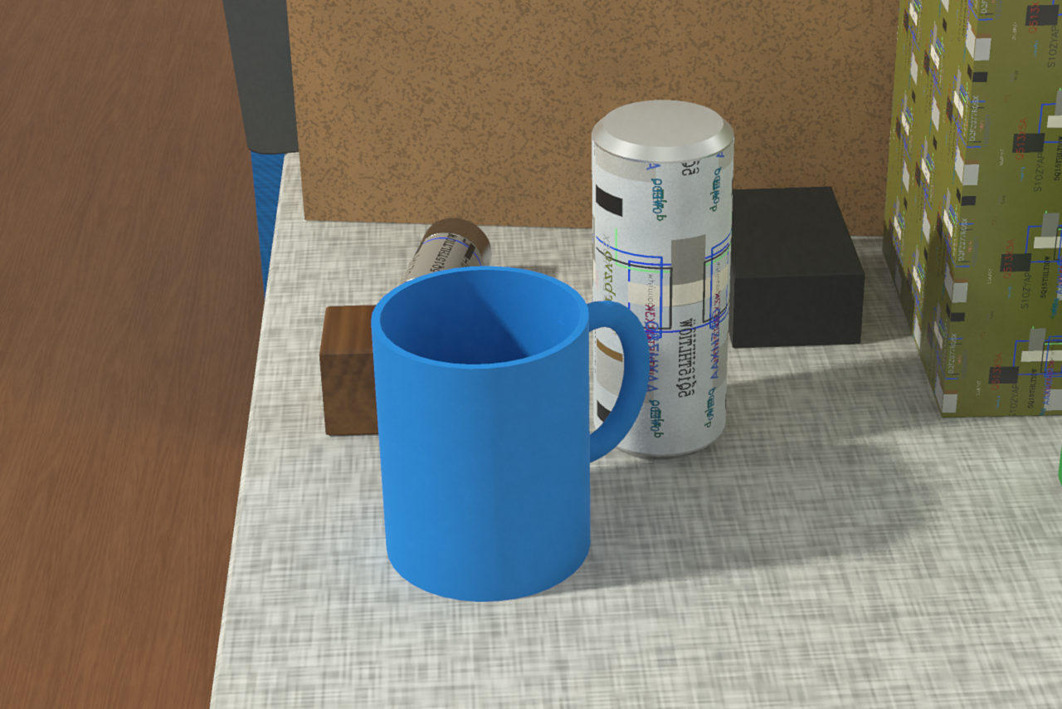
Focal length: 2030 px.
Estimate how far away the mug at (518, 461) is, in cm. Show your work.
Real span ≈ 11.9 cm
Opposite edges: (505, 267), (527, 595)
Apparent span = √((527 - 505)² + (595 - 267)²) = 329 px
Distance = focal length · real span / apparent span = 2030 · 11.9 / 329 = 73.4 cm
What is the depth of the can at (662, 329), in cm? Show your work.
Real span ≈ 14.0 cm
Opposite edges: (662, 100), (662, 459)
Apparent span = 459 - 100 = 359 px
Distance = focal length · real span / apparent span = 2030 · 14.0 / 359 = 79.2 cm
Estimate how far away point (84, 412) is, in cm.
271.1
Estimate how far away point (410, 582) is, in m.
0.734
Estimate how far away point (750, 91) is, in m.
0.944
